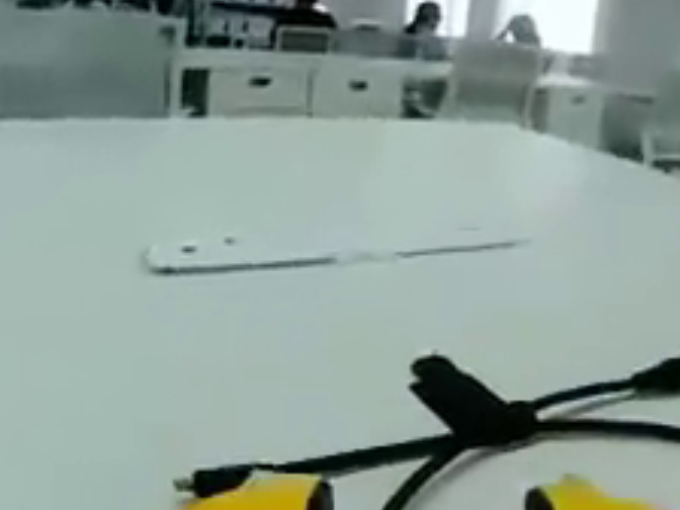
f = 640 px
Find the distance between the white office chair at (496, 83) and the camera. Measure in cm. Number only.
271.3
